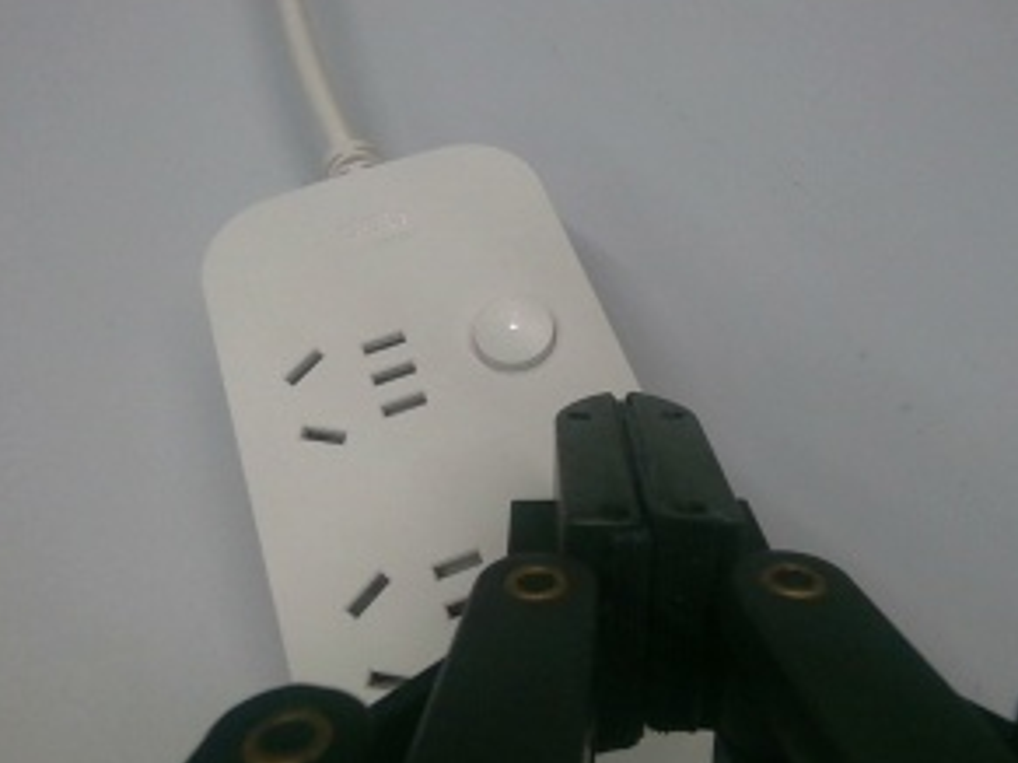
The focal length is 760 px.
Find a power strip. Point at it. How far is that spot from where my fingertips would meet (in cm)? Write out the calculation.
Where the fingertips would meet: at (597, 453), depth: about 11.2 cm
Power strip: at (411, 330), depth: about 13.4 cm
Forward = object depth - fingertip depth = 13.4 - 11.2 = 2.2 cm
Right of the fingertips: about -3.1 cm
Down from the fingertips: about -2.0 cm
Distance = sqrt(forward^2 + right^2 + down^2) = sqrt(2.2^2 + (-3.1)^2 + (-2.0)^2) = 4.3 cm
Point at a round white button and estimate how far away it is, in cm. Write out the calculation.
Position in the image: (515, 327)
Edge pixels: (474, 334), (554, 334)
Apparent size = 554 - 474 = 80 px
Real size: about 1.4 cm
Distance = focal length * real size / apparent size = 760 * 1.4 / 80 = 13.3 cm
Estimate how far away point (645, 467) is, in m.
0.083
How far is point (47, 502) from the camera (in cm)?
15.4
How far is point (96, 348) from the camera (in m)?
0.169
